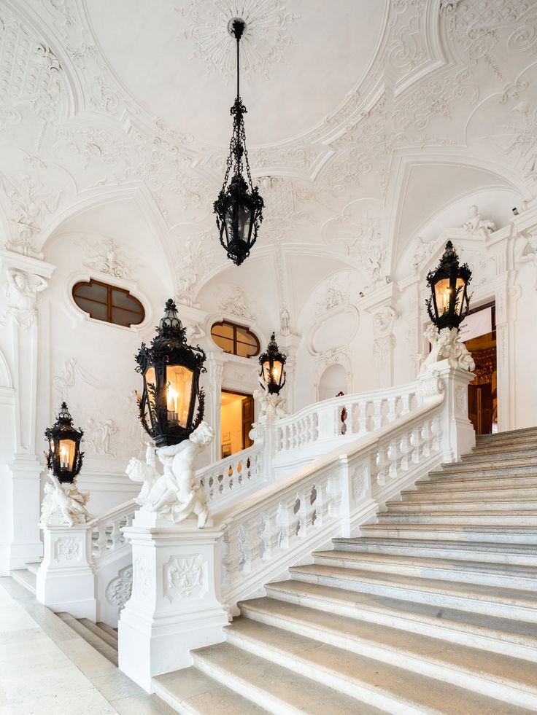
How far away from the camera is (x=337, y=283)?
45.8 feet

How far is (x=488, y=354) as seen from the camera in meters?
11.9

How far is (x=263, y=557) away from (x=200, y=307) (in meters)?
9.56

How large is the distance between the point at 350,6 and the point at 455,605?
830 centimetres

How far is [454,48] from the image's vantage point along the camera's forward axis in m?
8.00

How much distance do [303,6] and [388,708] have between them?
8.89 meters

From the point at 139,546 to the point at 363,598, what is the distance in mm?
1656

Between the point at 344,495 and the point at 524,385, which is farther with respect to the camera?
the point at 524,385

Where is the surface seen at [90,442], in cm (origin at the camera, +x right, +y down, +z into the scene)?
(-385, 183, 1064)

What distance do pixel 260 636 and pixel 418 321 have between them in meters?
9.15

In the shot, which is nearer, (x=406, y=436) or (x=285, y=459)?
(x=406, y=436)

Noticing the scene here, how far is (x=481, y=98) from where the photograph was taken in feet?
28.7

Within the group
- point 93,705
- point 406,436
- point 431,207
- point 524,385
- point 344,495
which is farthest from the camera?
point 431,207

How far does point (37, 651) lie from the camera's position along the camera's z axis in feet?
13.9

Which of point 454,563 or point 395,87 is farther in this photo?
point 395,87

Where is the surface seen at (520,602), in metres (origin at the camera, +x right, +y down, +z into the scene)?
(1.45, 1.41, 2.82)

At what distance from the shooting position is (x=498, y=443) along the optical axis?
20.4 feet

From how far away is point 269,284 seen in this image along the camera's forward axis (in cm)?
1458

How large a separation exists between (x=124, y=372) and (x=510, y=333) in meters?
8.31

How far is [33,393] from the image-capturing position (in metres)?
10.0

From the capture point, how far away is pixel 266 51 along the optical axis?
328 inches

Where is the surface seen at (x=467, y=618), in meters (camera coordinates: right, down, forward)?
(1.18, 1.55, 2.91)

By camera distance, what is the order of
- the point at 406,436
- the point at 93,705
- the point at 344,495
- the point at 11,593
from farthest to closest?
1. the point at 11,593
2. the point at 406,436
3. the point at 344,495
4. the point at 93,705
